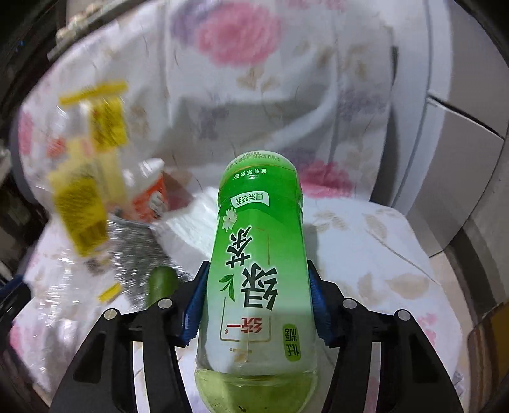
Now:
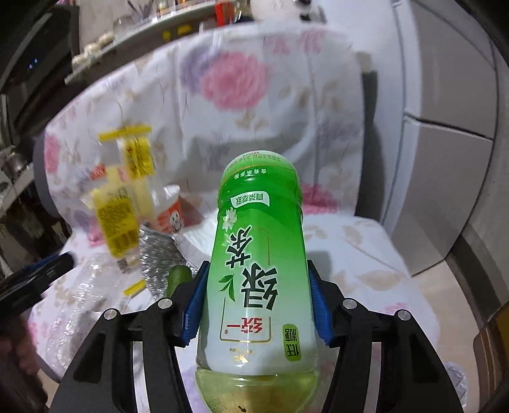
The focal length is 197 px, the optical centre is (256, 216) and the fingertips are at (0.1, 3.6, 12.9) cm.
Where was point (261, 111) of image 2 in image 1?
[271, 68]
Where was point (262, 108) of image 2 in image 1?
[272, 64]
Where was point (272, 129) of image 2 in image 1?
[284, 91]
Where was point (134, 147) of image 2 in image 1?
[102, 110]
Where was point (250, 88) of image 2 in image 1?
[258, 40]
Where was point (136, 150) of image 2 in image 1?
[104, 114]
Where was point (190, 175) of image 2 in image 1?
[177, 145]
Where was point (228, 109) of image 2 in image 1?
[228, 63]
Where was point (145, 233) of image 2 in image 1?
[116, 224]
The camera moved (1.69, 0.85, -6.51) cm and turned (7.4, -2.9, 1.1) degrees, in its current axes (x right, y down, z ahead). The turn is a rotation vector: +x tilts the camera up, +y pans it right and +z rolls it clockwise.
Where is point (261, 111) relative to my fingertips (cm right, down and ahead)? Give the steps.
Match in image 1: (271, 68)
Lens distortion: too large to triangulate
Depth by eye ~ 27.1 cm
Right of the camera ~ 0.8 cm
Down from the camera ~ -16.1 cm
Offset = (right, down, depth) - fingertips = (0.8, -16.1, 27.1) - (0.1, 3.6, 12.9) = (0.7, -19.7, 14.2) cm
If I closed now, would that point be between the fingertips? no
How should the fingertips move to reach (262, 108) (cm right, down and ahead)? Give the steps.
Match in image 1: (272, 64)
Lens distortion: too large to triangulate
Depth by eye ~ 26.9 cm
Right of the camera ~ 0.9 cm
Down from the camera ~ -16.6 cm
Offset = (right, down, depth) - fingertips = (0.9, -16.6, 26.9) - (0.1, 3.6, 12.9) = (0.8, -20.2, 14.0) cm
If I closed now, would that point be between the fingertips? no
